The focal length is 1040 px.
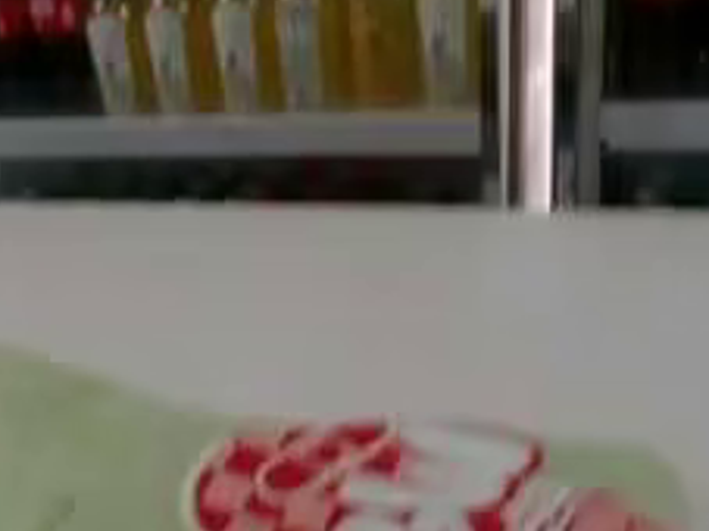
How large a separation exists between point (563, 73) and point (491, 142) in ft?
0.281

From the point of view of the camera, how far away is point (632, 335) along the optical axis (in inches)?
16.39

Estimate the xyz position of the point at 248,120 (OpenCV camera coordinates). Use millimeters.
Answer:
(-112, -147, 1074)

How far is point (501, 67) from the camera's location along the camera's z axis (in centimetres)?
89.6

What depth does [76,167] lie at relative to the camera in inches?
54.33

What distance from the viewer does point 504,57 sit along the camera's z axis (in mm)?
892

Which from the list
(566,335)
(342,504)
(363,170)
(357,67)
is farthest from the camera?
(363,170)

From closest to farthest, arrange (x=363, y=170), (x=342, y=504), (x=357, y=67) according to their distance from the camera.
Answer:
(x=342, y=504) → (x=357, y=67) → (x=363, y=170)

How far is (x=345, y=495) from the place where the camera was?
0.256 meters

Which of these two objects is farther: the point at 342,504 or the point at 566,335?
the point at 566,335

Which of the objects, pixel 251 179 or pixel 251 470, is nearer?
pixel 251 470

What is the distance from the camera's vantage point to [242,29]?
1.061m

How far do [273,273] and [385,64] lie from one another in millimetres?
573

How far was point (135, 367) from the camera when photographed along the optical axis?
42.4 cm

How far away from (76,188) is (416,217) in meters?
0.936

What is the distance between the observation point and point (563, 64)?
93.6 cm

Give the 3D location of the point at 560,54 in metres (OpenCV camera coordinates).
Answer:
(0.173, -0.178, 0.920)

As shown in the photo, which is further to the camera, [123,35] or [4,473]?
[123,35]

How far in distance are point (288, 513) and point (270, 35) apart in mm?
866

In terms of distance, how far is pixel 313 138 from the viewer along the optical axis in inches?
41.37

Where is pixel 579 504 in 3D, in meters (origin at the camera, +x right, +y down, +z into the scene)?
(0.053, 0.057, 0.248)

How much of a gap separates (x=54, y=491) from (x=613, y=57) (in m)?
0.828

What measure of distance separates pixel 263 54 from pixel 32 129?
285 mm
